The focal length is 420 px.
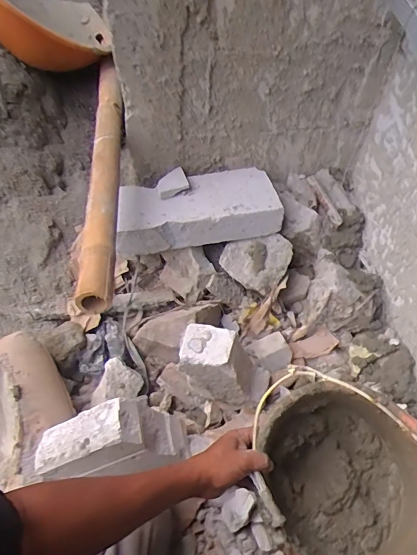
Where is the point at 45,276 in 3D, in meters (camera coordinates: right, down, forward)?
(-0.381, -0.002, 0.974)

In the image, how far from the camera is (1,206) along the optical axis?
908mm

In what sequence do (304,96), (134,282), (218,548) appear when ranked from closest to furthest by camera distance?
(218,548) < (304,96) < (134,282)

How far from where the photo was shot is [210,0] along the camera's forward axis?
2.396ft

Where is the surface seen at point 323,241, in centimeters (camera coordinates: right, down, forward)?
(28.0, -8.7, 101.3)

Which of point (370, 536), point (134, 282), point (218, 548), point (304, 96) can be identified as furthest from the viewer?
point (134, 282)

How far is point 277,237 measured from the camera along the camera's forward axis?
3.176ft

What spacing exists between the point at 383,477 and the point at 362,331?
0.336m

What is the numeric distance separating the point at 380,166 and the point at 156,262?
563mm

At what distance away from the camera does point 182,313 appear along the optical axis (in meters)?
0.883

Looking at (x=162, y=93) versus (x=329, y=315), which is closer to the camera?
(x=162, y=93)

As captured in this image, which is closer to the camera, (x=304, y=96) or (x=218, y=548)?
(x=218, y=548)

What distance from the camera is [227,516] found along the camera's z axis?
75.0 cm

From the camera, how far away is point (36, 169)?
3.143 feet

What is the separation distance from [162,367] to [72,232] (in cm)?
38.9

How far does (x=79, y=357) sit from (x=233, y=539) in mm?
469

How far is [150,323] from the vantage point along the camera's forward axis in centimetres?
88.8

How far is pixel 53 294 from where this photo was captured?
0.982 metres

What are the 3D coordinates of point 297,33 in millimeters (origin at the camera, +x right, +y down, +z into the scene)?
(173, -474, 807)

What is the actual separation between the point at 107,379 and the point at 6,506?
0.451 m

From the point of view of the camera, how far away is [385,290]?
95.0 centimetres

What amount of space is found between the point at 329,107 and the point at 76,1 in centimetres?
61.5
